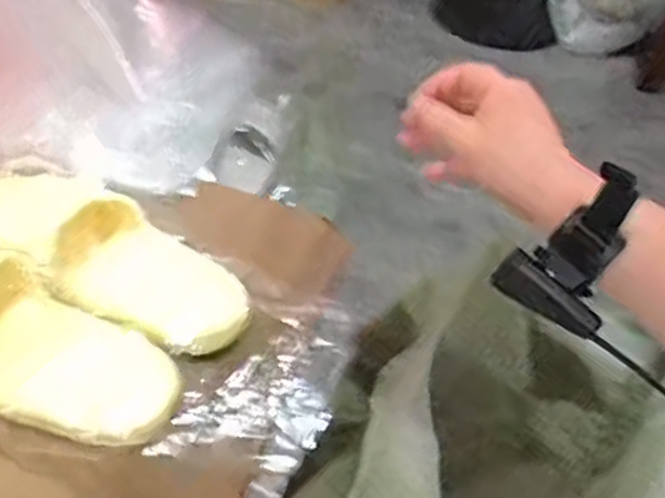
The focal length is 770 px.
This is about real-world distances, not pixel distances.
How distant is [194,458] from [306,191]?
2.648ft

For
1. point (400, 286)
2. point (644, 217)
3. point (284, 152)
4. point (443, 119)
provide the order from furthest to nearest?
point (400, 286) → point (284, 152) → point (443, 119) → point (644, 217)

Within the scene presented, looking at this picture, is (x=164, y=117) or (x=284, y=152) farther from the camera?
(x=284, y=152)

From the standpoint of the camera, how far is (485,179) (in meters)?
0.508

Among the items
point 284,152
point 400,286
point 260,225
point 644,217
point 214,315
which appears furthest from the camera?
point 400,286

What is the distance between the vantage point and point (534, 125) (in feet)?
1.594

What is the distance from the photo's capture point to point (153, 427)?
51.6 cm

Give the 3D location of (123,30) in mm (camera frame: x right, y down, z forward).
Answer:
(-188, -197, 678)

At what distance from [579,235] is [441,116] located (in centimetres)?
11.7

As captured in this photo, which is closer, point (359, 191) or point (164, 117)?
point (164, 117)

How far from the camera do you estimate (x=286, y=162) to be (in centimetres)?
125.2

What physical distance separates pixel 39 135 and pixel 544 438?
0.556 metres

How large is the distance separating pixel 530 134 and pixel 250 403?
263mm

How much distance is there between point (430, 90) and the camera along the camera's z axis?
20.32 inches

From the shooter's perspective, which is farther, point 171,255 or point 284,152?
point 284,152

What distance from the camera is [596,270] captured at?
48.0 cm

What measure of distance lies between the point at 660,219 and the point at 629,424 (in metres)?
0.329

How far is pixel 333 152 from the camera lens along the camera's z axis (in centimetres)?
162.5

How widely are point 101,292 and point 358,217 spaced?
1.038 m

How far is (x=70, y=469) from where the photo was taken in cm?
49.8

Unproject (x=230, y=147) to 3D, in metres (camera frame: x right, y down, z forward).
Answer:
(-0.157, -0.156, 1.179)

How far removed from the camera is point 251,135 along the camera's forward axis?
119.1cm

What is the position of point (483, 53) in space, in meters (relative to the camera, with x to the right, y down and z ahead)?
(0.394, -0.517, 2.056)
